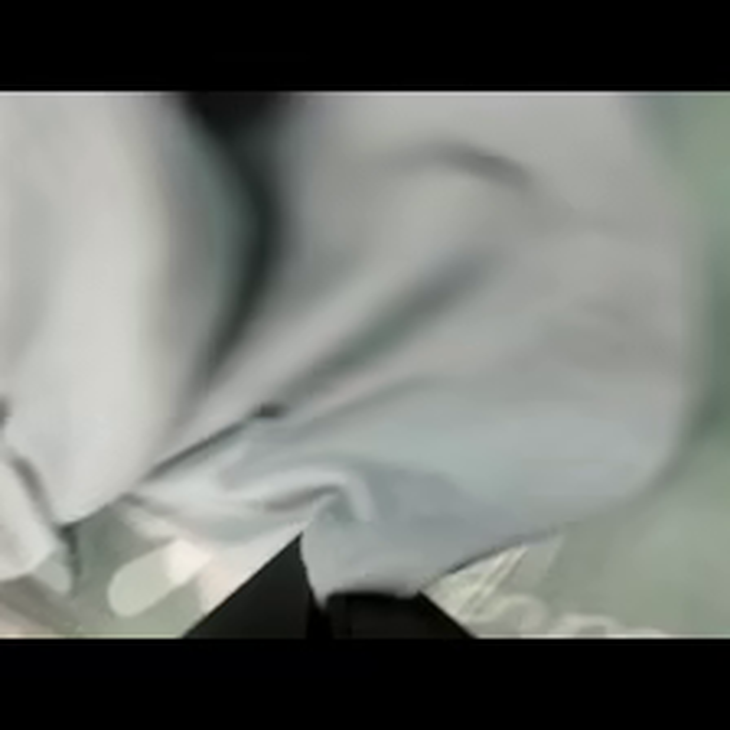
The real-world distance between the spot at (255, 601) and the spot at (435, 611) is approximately 0.035 metres.
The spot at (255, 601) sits 0.146 metres from the camera.
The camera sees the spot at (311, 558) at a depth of 0.175 metres.
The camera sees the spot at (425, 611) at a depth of 0.141 metres.
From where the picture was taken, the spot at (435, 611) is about 0.142 metres away.
